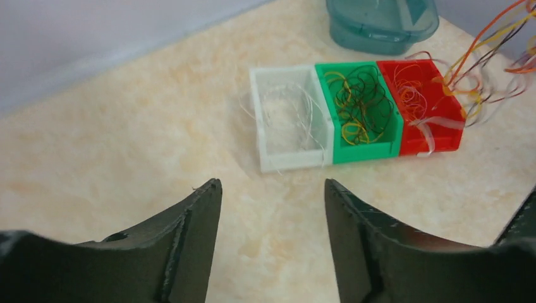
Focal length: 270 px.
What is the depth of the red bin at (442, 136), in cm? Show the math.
Physical size ~ 18.1 cm
Edge pixels: (413, 60), (435, 151)
Apparent size = sqrt((435 - 413)**2 + (151 - 60)**2) = 94 px
Distance from the camera = focal length * physical size / apparent size = 270 * 18.1 / 94 = 52.0 cm
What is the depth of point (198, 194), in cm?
11.9
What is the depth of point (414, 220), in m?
0.448
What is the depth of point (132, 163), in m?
0.458
